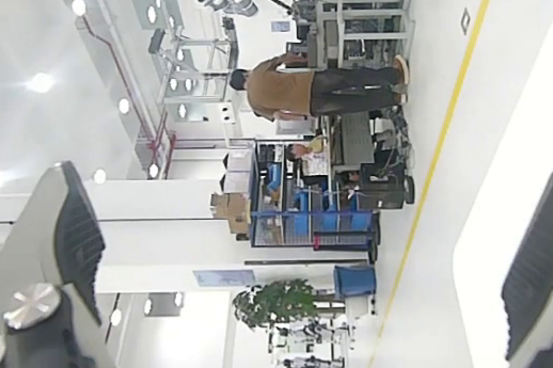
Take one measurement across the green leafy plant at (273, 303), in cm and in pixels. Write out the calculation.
Physical size ≈ 106.4 cm
Edge pixels: (235, 312), (315, 295)
Size in the image = √((315 - 235)² + (312 - 295)²) = 82 px
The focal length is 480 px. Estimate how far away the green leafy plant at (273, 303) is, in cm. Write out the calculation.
Distance = focal length · physical size / size in the image = 480 · 106.4 / 82 = 622.8 cm
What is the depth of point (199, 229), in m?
5.96
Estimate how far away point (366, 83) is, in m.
4.02
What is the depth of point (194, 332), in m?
7.17
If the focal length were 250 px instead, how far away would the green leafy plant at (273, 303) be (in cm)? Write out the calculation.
Distance = focal length · physical size / size in the image = 250 · 106.4 / 82 = 324.4 cm
